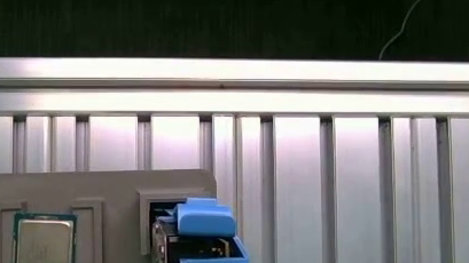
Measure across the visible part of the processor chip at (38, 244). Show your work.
Actual size ≈ 3.5 cm
Opposite edges: (14, 244), (74, 245)
Apparent size = √((74 - 14)² + (245 - 244)²) = 60 px
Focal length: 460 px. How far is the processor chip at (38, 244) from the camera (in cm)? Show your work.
Depth = focal length · actual size / apparent size = 460 · 3.5 / 60 = 26.8 cm
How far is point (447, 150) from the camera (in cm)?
30.0
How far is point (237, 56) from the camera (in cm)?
109.1
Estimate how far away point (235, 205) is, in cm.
29.1
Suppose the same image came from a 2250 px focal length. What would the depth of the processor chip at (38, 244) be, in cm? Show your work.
Depth = focal length · actual size / apparent size = 2250 · 3.5 / 60 = 131.2 cm
